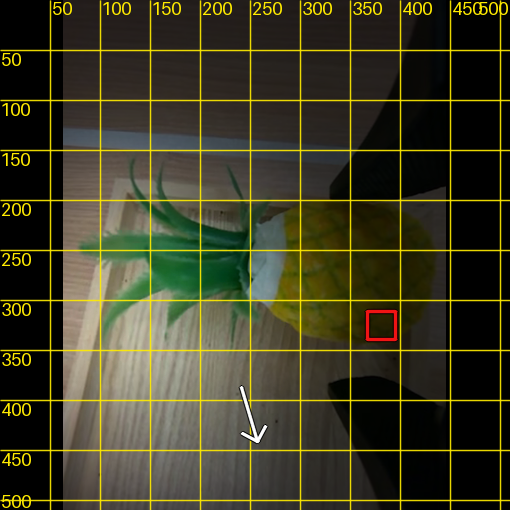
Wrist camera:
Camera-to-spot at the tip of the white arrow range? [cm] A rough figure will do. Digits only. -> 15
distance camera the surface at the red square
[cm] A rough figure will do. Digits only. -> 11
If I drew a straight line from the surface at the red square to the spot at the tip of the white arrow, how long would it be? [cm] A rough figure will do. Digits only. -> 9
